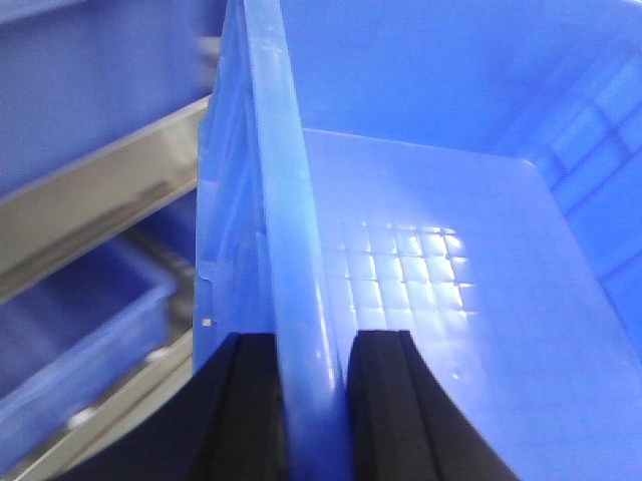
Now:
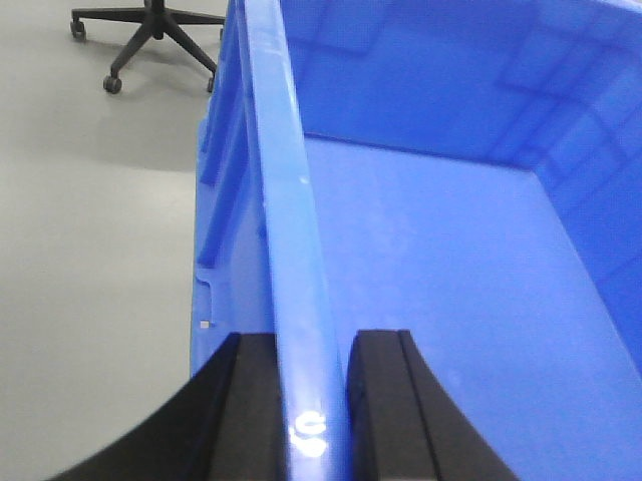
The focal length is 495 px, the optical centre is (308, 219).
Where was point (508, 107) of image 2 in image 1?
[510, 105]
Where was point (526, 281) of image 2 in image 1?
[528, 280]
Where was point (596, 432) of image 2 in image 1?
[598, 432]
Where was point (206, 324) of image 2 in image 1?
[208, 322]
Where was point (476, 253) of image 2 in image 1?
[479, 251]
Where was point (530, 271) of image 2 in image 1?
[532, 269]
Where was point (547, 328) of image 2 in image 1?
[549, 327]
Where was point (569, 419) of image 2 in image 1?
[571, 419]
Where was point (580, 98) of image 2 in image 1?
[583, 96]
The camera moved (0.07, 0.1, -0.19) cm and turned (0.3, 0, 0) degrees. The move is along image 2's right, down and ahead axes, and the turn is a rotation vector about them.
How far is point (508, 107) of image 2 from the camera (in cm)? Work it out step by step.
Match in image 1: (510, 105)
Lens distortion: small
Without the rotation = (510, 105) rotated by (-0.3, 0, 0) degrees = (510, 108)
Disparity in x = 510 - 508 = 2 px, too small to triangulate
Depth ~ 38.6 cm
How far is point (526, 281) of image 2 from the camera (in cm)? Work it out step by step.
Match in image 1: (528, 280)
Lens distortion: small
Without the rotation = (528, 280) rotated by (-0.3, 0, 0) degrees = (528, 283)
Disparity in x = 528 - 526 = 2 px, too small to triangulate
Depth ~ 37.9 cm
